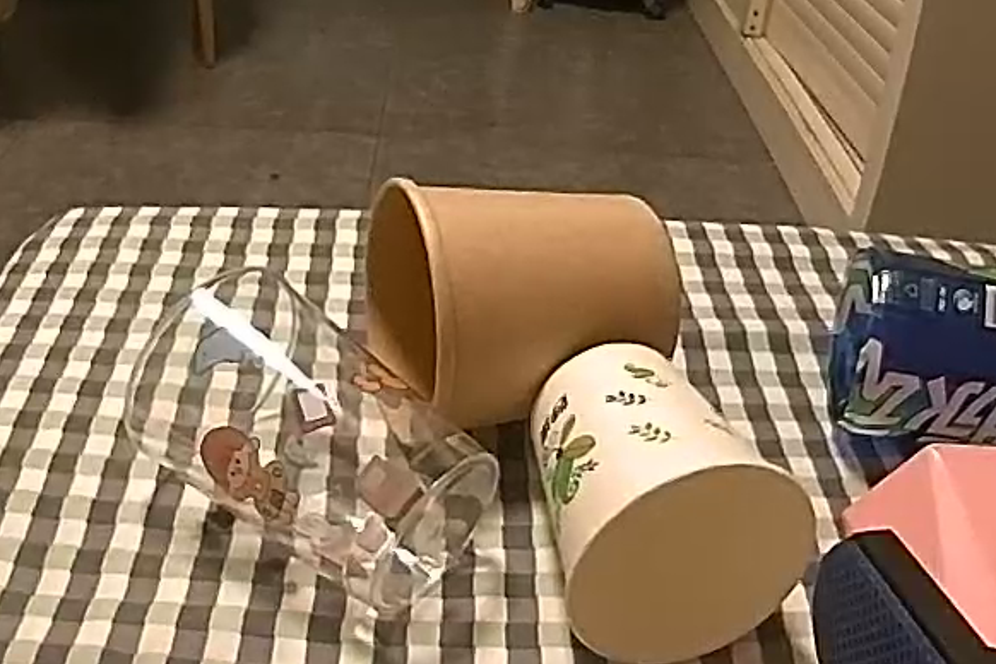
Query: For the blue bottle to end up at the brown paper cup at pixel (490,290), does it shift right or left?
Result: left
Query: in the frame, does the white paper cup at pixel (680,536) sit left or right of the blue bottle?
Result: left
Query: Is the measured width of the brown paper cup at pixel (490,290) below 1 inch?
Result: No
